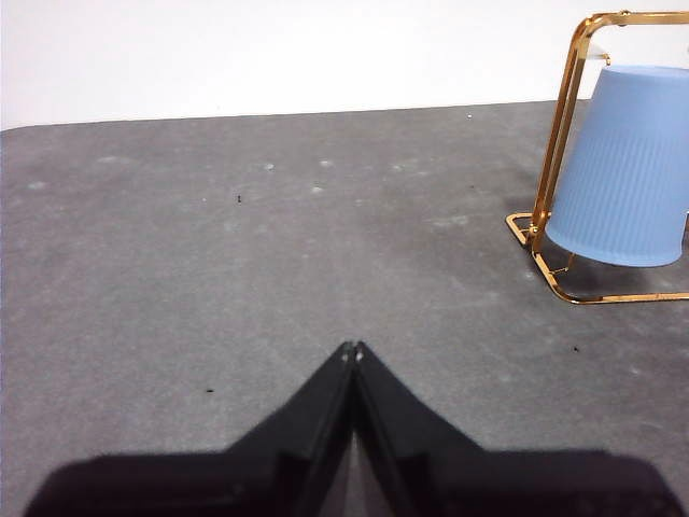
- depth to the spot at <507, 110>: 27.9 in.
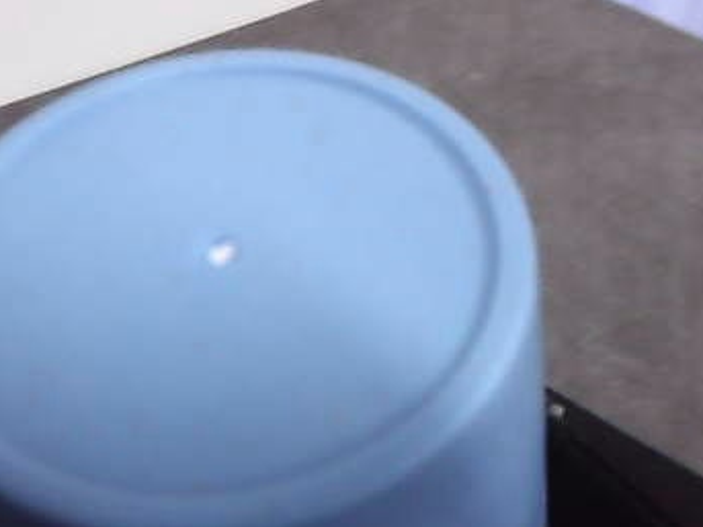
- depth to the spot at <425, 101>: 3.7 in.
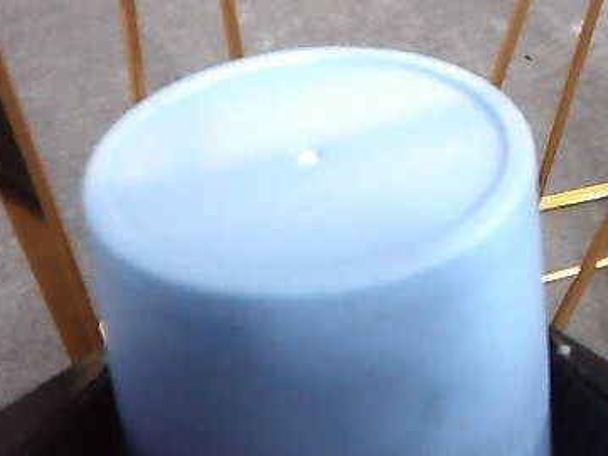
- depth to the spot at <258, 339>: 3.2 in.
